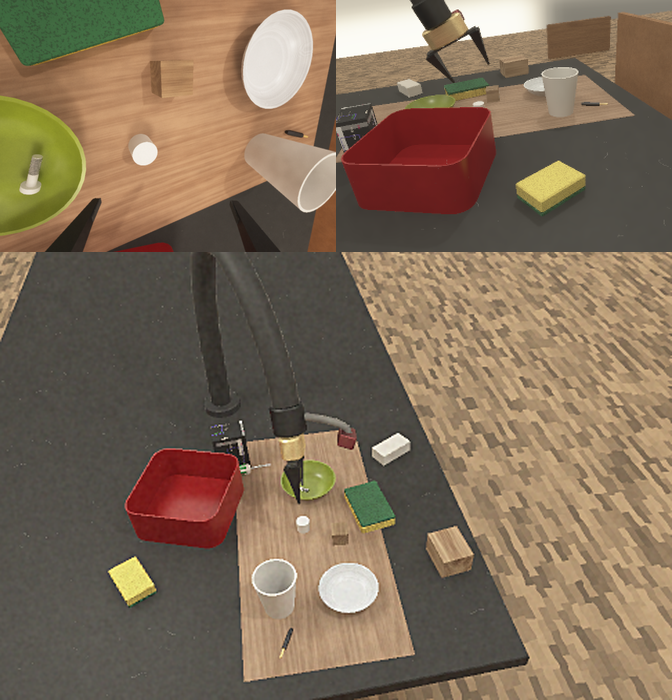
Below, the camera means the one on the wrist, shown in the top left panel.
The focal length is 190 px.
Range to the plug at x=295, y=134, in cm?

About 29.4 cm from the camera.

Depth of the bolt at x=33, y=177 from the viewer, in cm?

About 16.0 cm.

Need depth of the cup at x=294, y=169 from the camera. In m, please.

Roughly 0.201 m.

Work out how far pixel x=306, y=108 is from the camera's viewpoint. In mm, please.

298 mm.

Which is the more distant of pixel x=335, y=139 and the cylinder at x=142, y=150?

I'd go with pixel x=335, y=139.

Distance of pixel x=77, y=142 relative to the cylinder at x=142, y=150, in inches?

Around 2.3 in.

